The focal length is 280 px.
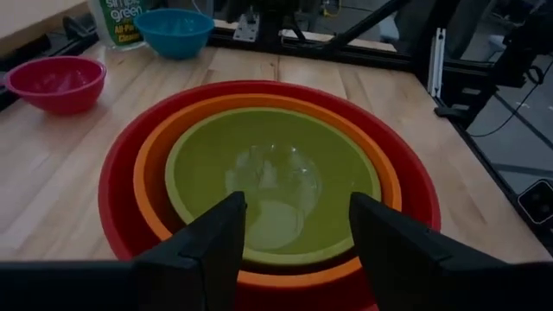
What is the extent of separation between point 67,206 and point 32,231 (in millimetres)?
35

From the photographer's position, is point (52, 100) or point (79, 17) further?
point (79, 17)

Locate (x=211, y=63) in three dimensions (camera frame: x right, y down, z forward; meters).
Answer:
(-0.135, -0.191, 0.562)

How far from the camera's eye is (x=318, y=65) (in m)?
0.622

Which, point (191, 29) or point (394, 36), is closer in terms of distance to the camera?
point (191, 29)

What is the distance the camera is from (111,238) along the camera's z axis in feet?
0.520

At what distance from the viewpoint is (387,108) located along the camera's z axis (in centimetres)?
52.4

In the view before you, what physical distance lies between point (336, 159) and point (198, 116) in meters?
0.148

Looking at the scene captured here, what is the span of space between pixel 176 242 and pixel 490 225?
1.337ft

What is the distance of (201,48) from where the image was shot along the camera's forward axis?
0.573m

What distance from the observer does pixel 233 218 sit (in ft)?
0.269

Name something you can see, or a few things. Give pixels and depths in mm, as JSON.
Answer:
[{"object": "lime green bowl", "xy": [276, 168], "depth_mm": 306}, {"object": "orange bowl", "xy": [149, 187], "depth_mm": 209}]

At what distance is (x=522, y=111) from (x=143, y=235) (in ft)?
10.715

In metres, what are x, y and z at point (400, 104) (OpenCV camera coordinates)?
(0.237, -0.103, 0.542)

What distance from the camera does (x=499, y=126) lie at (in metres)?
2.249

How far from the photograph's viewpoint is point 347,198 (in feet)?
0.867

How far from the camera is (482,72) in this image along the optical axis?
67.5cm

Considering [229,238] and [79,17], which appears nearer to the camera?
[229,238]
